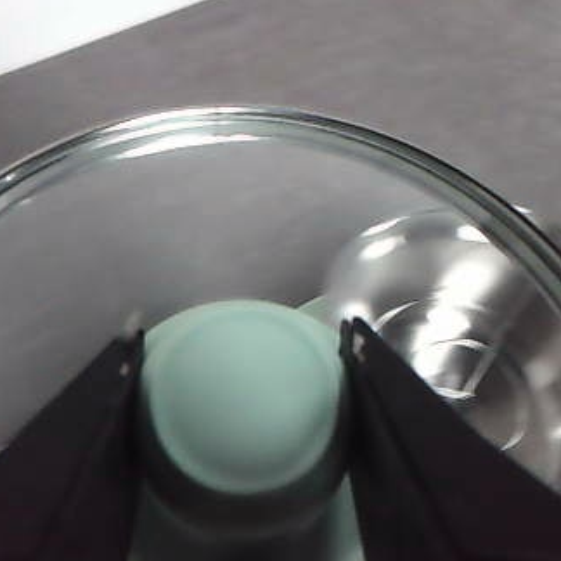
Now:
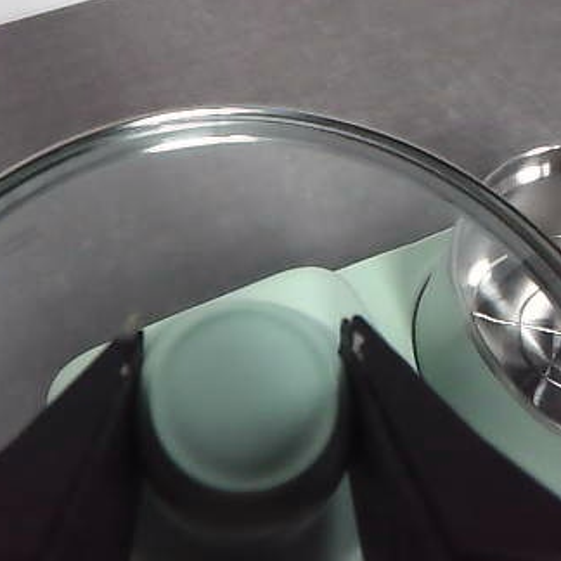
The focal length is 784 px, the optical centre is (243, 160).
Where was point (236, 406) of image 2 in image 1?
moved
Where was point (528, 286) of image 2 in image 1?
hidden
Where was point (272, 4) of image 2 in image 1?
[148, 78]
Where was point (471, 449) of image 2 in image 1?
on the gripper
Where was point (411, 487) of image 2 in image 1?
on the gripper
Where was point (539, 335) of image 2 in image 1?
hidden
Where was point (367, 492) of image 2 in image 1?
on the gripper
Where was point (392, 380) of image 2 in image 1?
on the gripper
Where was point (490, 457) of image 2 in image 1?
on the gripper
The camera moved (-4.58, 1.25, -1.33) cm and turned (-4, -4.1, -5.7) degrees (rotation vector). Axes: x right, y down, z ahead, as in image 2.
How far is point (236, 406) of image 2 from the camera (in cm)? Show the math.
In image 1: it moved, so can't triangulate
Depth: about 10.4 cm
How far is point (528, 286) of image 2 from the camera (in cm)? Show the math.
In image 1: hidden, so can't triangulate
Depth: about 34.9 cm
